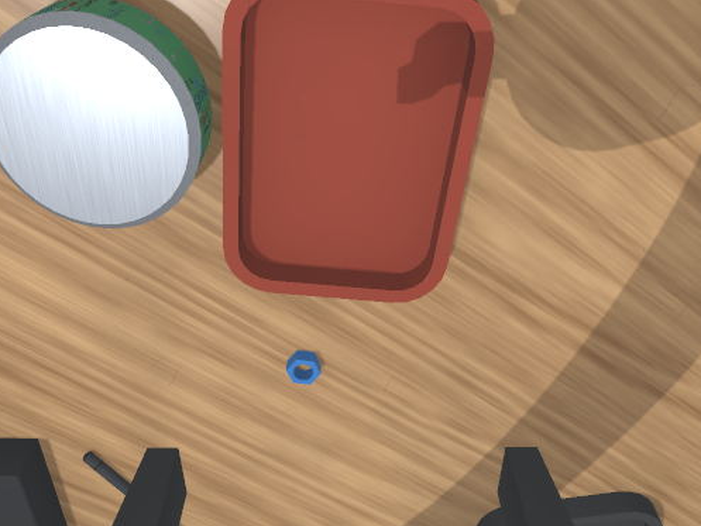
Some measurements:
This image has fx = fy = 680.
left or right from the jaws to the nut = Left
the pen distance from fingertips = 0.318 meters
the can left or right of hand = Left
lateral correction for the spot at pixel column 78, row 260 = Left
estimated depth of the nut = 0.368 meters
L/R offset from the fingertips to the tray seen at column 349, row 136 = 0.004 meters right
